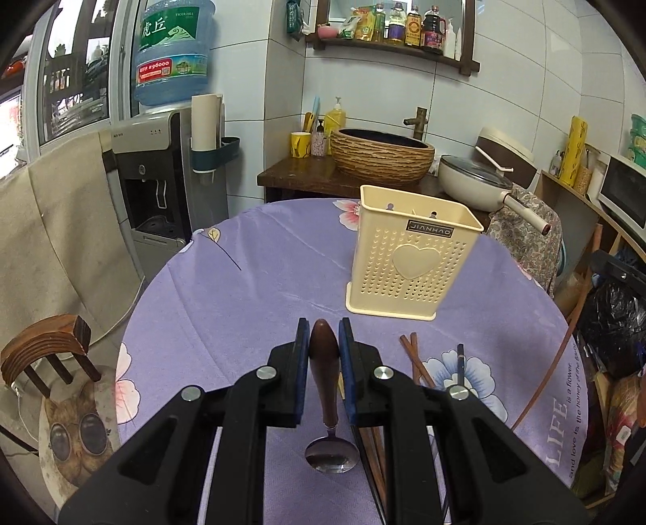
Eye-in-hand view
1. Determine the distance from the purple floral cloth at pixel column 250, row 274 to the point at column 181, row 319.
around 12.9 cm
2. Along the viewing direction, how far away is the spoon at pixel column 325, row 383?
around 11.9 cm
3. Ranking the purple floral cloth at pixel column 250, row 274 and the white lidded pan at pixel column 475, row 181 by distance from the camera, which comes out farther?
the white lidded pan
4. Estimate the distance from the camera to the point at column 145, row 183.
around 64.7 cm
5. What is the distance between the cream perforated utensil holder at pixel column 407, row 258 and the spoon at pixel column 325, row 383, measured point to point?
around 18.7 cm
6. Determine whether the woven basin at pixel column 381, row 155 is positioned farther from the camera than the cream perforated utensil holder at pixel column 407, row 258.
yes
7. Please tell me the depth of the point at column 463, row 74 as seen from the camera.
around 72.6 cm
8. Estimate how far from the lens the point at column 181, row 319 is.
around 28.7 cm
